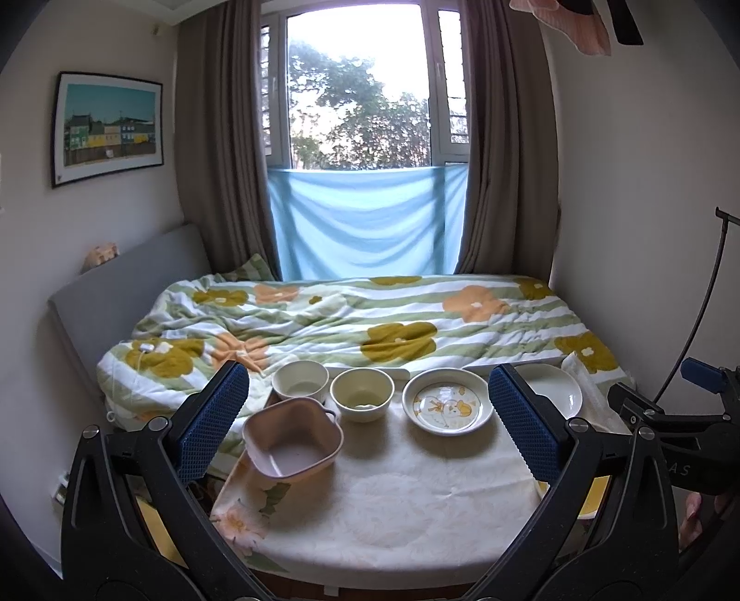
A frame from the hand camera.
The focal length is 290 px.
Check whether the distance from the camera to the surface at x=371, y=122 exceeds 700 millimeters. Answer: Yep
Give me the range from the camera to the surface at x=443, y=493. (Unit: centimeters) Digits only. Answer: 33.6
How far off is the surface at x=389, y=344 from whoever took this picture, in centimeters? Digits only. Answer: 103.5
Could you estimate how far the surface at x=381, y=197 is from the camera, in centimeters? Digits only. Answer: 157.2
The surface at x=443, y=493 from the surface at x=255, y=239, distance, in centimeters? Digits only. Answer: 153.6
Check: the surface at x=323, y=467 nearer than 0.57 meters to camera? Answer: Yep
